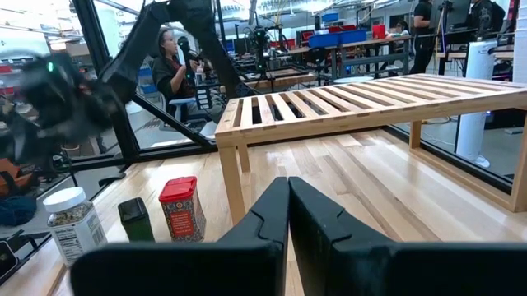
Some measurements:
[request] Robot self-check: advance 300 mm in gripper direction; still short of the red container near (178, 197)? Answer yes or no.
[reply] No.
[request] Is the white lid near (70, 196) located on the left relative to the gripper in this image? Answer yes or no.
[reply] Yes.
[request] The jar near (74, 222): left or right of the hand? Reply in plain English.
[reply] The side of the gripper that the jar near (74, 222) is on is the left.
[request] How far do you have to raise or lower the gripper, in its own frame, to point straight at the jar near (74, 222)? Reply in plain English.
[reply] The up/down move of the end effector in its own frame that lines it up with the jar near (74, 222) is 156 mm down.
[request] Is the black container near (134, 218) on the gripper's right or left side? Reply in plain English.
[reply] From the hand's current position, the black container near (134, 218) is to the left.
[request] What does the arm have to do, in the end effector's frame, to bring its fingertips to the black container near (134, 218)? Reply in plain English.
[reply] In the tool frame, the offset from the fingertips to the black container near (134, 218) is 161 mm left, 130 mm down and 166 mm forward.
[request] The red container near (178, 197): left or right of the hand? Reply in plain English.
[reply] To grasp the red container near (178, 197), the jaws have to slide left.
